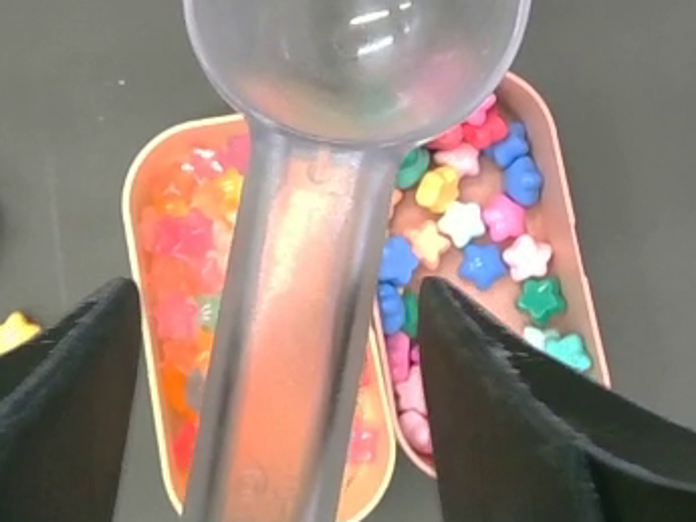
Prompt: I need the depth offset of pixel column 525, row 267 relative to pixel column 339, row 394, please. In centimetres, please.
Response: 26.9cm

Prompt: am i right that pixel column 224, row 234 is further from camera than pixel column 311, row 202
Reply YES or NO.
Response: YES

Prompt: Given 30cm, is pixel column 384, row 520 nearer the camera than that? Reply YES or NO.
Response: NO

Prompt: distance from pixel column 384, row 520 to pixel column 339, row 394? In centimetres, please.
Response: 29.2cm

